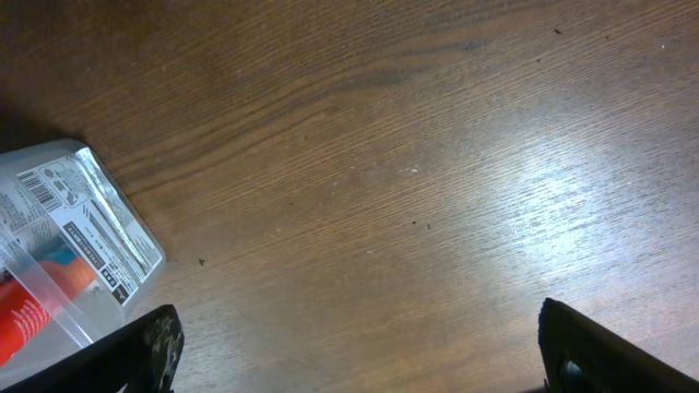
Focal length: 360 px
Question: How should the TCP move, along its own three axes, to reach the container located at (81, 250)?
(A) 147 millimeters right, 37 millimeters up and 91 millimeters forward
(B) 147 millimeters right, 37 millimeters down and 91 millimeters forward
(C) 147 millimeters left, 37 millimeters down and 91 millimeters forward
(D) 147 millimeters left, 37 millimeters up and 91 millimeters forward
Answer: (C)

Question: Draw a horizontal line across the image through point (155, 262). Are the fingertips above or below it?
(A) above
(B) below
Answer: (B)

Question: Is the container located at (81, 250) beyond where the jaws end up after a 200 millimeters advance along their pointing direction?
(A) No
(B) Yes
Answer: (A)

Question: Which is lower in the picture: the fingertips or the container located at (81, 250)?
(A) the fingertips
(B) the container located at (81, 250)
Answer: (A)

